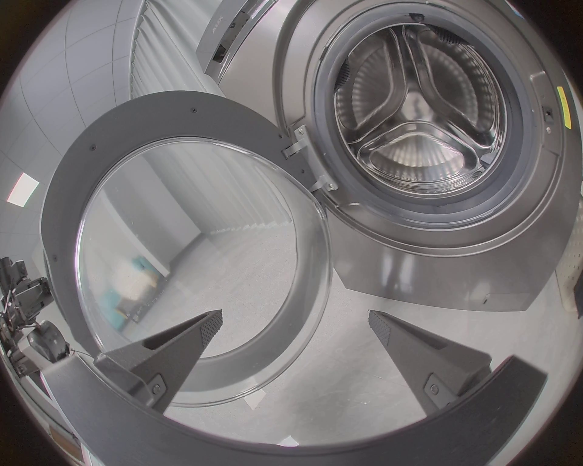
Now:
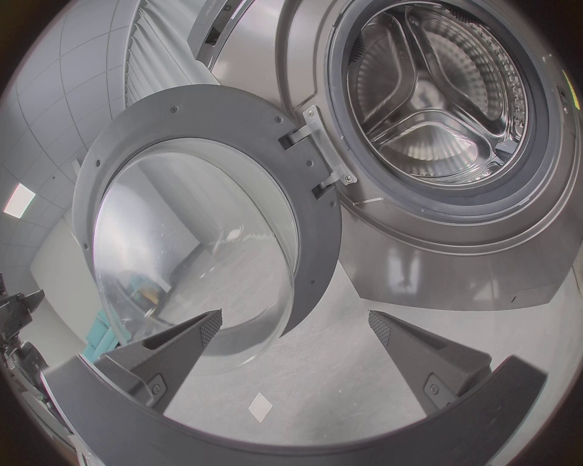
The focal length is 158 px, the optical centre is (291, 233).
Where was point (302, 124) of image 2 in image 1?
[293, 140]
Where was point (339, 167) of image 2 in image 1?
[322, 177]
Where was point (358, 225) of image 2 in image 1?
[339, 224]
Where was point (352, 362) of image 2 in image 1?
[334, 345]
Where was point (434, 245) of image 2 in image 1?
[404, 246]
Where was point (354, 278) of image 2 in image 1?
[339, 270]
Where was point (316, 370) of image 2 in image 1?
[302, 351]
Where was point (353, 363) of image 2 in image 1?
[335, 345]
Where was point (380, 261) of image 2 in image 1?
[360, 256]
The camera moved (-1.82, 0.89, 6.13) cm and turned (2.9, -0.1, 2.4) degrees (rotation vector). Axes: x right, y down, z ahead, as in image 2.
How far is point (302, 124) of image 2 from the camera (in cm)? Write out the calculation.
Same point in image 1: (293, 140)
Lens distortion: too large to triangulate
Depth ≈ 21.8 cm
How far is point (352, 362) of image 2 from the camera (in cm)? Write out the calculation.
Same point in image 1: (334, 345)
Lens distortion: too large to triangulate
Depth ≈ 34.9 cm
